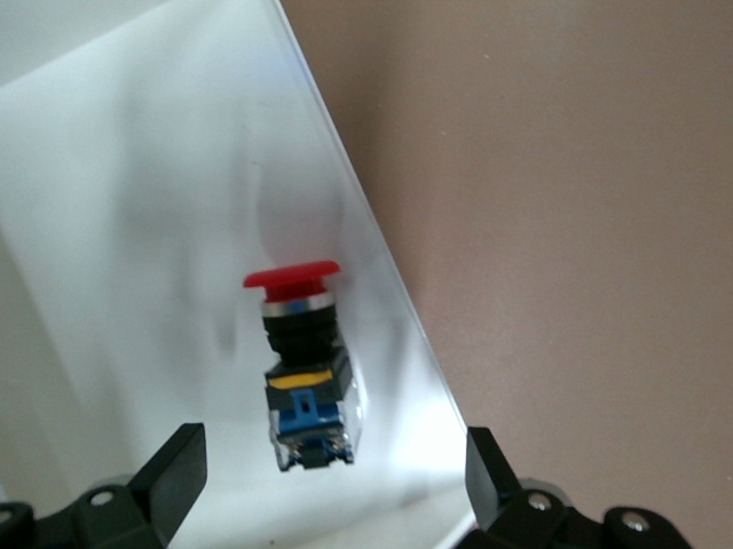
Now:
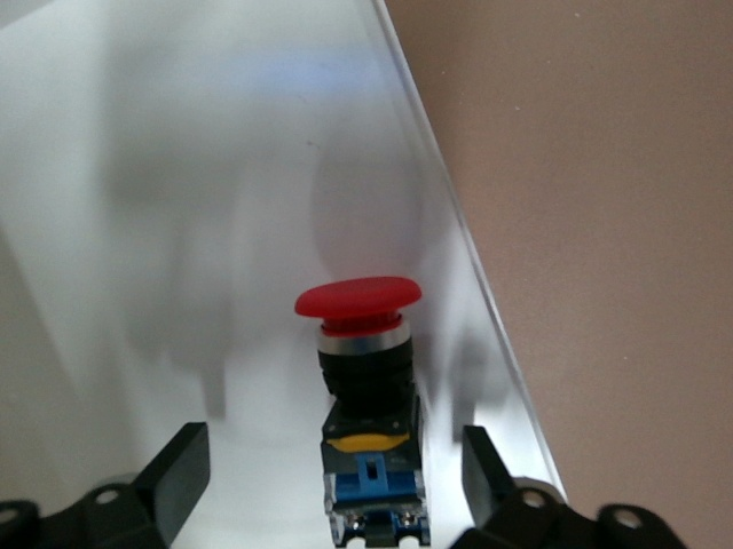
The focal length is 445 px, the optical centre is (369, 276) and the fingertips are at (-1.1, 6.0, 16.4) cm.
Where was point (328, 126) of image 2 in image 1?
[267, 149]
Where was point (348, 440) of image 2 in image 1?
[284, 379]
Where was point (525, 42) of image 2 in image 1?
[446, 79]
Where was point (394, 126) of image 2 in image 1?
[318, 148]
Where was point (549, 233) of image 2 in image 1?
[475, 235]
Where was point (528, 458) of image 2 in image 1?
[440, 406]
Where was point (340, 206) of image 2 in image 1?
[279, 210]
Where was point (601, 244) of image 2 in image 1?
[522, 243]
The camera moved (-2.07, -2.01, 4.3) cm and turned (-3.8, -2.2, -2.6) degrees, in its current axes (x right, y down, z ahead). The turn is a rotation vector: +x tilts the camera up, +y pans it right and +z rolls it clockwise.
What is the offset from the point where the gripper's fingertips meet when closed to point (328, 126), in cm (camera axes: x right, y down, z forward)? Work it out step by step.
Same point in image 1: (267, 149)
Lens distortion: small
Without the rotation = (267, 149) rotated by (3.8, 2.2, 2.6) degrees = (289, 113)
Disparity in x = 289 − 328 = -39 px
Pixels from centre = 289 − 369 = -80 px
Depth = (focal length × move right − pixels from centre × move ahead) ÷ disparity = (445 × (-2.07) − (-80) × 4.3) ÷ (-39) = (-921.15 − (-344)) ÷ (-39) = -577.15 ÷ (-39) = 14.8 cm
Right of the camera = (x − centre x) × depth ÷ focal length = (328 − 369) × 14.8 ÷ 445 = -1.4 cm
Down from the camera = (y − centre y) × depth ÷ focal length = (126 − 276) × 14.8 ÷ 445 = -5.0 cm
From the fingertips = (right, down, depth) − fingertips = (-1.4, -5.0, 14.8) − (-1.1, 6.0, 16.4) = (-0.3, -11.0, -1.6) cm
Between the fingers? no
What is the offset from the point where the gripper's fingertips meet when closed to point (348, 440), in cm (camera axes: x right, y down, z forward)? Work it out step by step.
Same point in image 1: (284, 379)
Lens distortion: small
Without the rotation = (284, 379) rotated by (3.8, 2.2, 2.6) degrees = (299, 344)
Disparity in y = 344 − 440 = -96 px
Pixels from centre = 344 − 276 = 68 px
Depth = (focal length × move down − pixels from centre × move ahead) ÷ disparity = (445 × (-2.01) − 68 × 4.3) ÷ (-96) = (-894.45 − 292.4) ÷ (-96) = -1186.85 ÷ (-96) = 12.4 cm
Right of the camera = (x − centre x) × depth ÷ focal length = (348 − 369) × 12.4 ÷ 445 = -0.6 cm
Down from the camera = (y − centre y) × depth ÷ focal length = (440 − 276) × 12.4 ÷ 445 = 4.6 cm
From the fingertips = (right, down, depth) − fingertips = (-0.6, 4.6, 12.4) − (-1.1, 6.0, 16.4) = (0.5, -1.4, -4.0) cm
Between the fingers? no
